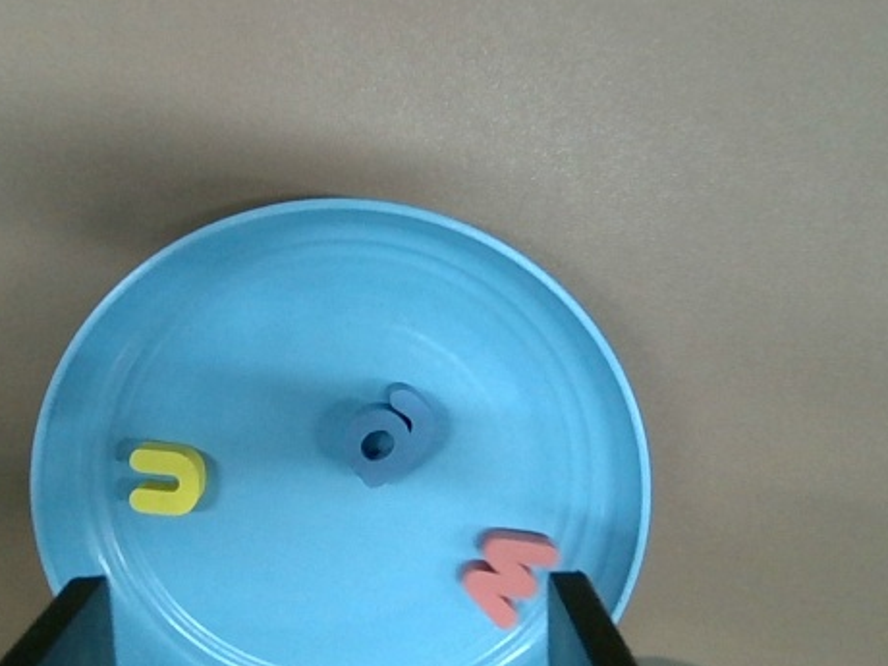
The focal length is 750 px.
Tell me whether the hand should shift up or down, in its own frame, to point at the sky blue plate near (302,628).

down

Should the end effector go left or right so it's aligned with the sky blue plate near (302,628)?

left

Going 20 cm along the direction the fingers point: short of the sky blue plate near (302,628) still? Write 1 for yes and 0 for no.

0

